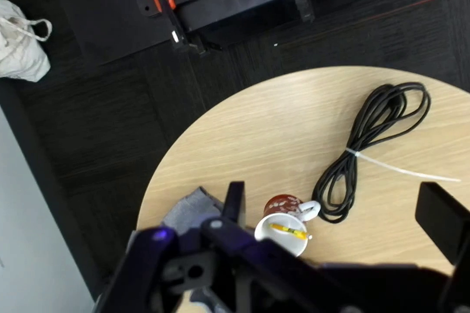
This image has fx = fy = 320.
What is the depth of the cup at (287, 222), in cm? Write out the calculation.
Physical span ≈ 8.3 cm
Edge pixels: (263, 213), (306, 229)
Span in the image = √((306 - 263)² + (229 - 213)²) = 46 px
Depth = focal length · physical span / span in the image = 320 · 8.3 / 46 = 57.7 cm
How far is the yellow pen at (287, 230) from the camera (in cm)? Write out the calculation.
Physical span ≈ 7.8 cm
Edge pixels: (270, 225), (311, 238)
Span in the image = √((311 - 270)² + (238 - 225)²) = 43 px
Depth = focal length · physical span / span in the image = 320 · 7.8 / 43 = 58.0 cm
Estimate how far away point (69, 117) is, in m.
1.749
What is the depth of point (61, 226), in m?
1.851
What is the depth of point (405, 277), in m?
0.091
